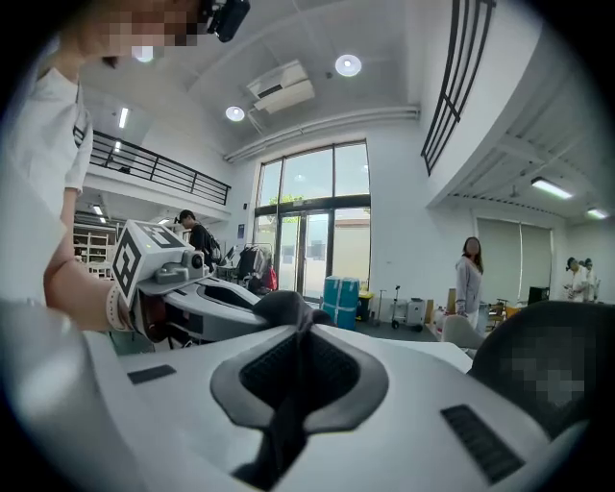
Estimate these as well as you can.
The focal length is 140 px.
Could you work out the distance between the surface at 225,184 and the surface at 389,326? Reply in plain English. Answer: I'd say 5.82 meters.
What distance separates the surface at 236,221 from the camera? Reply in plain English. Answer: Estimated at 4.17 meters.
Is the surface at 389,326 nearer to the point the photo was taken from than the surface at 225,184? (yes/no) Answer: Yes
